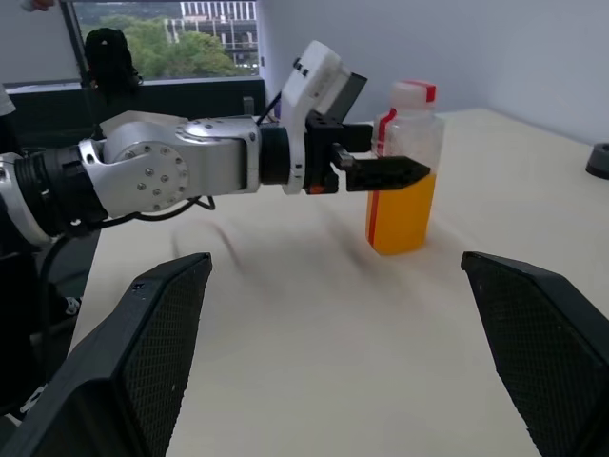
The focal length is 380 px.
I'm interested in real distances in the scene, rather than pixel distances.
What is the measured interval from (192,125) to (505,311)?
0.26 metres

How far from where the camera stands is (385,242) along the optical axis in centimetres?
36.9

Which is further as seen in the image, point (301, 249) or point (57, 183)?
point (301, 249)

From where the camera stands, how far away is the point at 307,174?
0.31 meters

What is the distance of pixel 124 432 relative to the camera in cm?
6.1

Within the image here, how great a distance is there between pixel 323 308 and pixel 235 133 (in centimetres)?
15.8

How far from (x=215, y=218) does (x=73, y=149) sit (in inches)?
7.68

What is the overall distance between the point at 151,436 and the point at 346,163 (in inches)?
9.55

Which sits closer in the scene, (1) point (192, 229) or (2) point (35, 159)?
(2) point (35, 159)

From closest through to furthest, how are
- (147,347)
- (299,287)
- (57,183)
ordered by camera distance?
(147,347), (57,183), (299,287)

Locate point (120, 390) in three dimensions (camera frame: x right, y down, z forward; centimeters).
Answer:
(-2.7, 2.5, 5.7)

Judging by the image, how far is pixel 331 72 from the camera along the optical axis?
0.27 m

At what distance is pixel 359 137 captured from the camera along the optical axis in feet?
1.06

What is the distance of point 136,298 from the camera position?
0.07m

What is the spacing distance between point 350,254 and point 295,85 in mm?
174

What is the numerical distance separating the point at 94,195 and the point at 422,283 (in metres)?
0.28

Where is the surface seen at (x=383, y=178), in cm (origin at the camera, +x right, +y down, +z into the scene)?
(6.6, -4.1, 29.6)

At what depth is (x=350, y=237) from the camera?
406mm

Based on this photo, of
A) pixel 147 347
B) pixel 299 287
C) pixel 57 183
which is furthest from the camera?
pixel 299 287

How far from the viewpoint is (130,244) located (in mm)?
407

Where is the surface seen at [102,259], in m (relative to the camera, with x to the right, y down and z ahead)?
(-0.203, 0.030, 0.386)

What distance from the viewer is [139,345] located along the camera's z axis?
0.204 feet

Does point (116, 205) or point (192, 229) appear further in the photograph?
point (192, 229)
